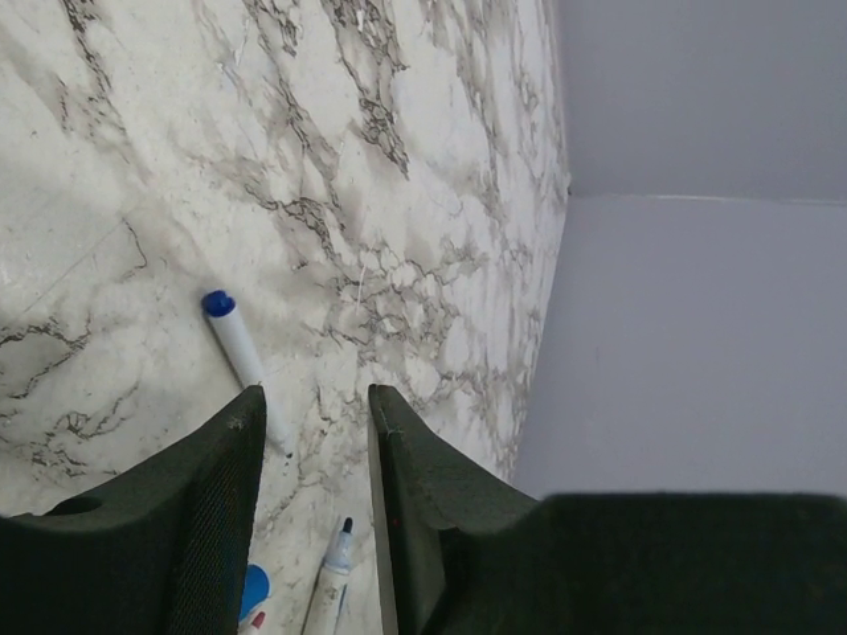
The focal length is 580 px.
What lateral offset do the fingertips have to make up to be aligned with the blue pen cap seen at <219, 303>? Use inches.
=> Close to 1.3 in to the left.
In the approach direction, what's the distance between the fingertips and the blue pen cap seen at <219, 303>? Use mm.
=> Still 43 mm.
